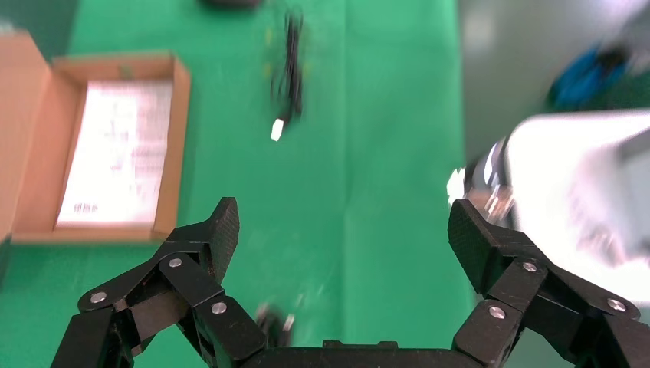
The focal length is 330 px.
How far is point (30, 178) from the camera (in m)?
0.41
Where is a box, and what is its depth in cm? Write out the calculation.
Position in the image: (41, 87)
Edge pixels: (95, 56), (95, 241)
Apparent size = 241 − 56 = 185 px
True size ≈ 24.9 cm
Distance from the camera = focal length × true size / apparent size = 330 × 24.9 / 185 = 44.4 cm
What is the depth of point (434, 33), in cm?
45.3
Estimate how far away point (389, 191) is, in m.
0.41
